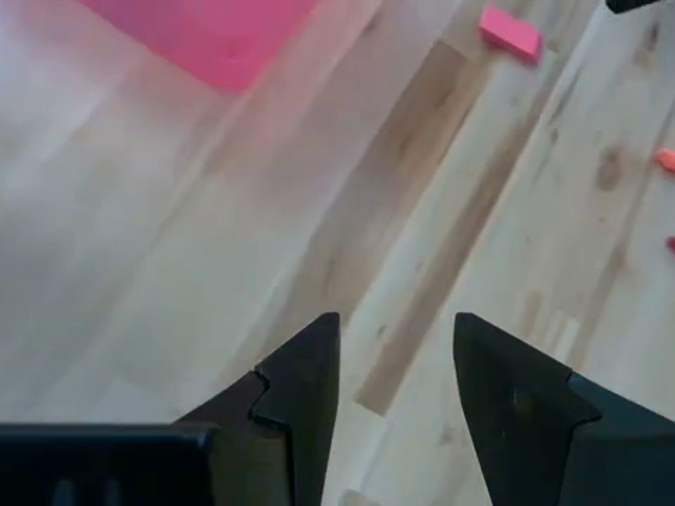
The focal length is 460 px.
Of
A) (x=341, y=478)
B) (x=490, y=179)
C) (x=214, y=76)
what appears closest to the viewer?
(x=341, y=478)

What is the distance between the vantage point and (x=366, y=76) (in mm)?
289

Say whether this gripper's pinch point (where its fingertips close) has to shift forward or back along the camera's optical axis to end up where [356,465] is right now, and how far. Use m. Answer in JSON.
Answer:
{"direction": "forward", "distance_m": 0.137}

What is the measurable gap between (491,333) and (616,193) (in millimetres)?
281

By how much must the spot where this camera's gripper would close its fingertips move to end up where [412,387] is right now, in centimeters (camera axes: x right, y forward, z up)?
(2.7, 15.1, -5.7)

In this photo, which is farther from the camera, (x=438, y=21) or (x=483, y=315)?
(x=438, y=21)

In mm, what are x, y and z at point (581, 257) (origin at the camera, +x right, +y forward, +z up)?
(164, 295, -3)

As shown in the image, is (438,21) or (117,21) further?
(438,21)

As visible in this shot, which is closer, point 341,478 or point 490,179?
point 341,478

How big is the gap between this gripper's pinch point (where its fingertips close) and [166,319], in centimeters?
17.0

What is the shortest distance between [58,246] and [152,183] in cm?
5.6

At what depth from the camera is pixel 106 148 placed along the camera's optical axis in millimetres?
251

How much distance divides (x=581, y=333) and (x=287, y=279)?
192 millimetres

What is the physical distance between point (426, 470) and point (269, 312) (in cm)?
12.5

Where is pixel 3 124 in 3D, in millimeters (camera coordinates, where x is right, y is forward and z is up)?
(-172, 243, 66)

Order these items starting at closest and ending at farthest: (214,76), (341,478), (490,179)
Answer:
1. (341,478)
2. (214,76)
3. (490,179)

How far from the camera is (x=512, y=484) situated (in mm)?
74

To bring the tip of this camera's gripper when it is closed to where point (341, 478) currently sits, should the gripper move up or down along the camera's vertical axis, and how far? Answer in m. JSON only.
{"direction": "down", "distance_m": 0.101}

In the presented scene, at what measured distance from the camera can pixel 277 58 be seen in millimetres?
279

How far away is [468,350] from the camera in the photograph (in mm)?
92

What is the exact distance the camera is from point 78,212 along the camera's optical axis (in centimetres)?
24.2

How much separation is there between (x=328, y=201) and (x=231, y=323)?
0.289 ft

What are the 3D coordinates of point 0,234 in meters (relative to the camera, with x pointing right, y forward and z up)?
(-0.167, 0.234, 0.009)

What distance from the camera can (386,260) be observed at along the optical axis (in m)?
0.27

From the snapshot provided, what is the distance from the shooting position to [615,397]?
0.211 feet

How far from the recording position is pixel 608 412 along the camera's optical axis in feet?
0.20
